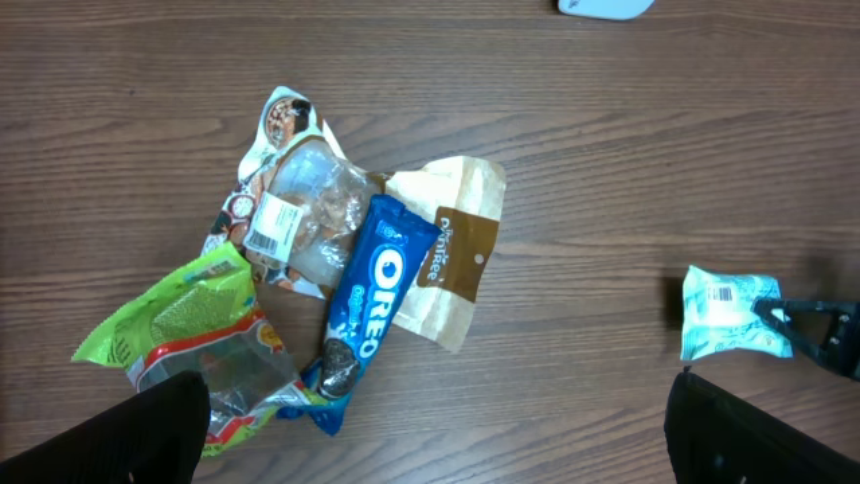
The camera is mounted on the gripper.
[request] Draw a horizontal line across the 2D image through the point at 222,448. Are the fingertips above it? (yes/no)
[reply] Yes
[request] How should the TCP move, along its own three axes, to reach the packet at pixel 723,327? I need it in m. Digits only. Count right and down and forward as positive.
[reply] (0.267, 0.171, 0.251)
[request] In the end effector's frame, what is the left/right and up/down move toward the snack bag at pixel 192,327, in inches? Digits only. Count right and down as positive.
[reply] (-6.7, 4.6)
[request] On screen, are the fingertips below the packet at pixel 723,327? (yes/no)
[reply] Yes
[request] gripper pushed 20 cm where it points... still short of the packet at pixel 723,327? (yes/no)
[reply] Yes
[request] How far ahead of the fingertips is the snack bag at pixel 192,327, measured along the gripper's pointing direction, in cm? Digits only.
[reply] 18.0
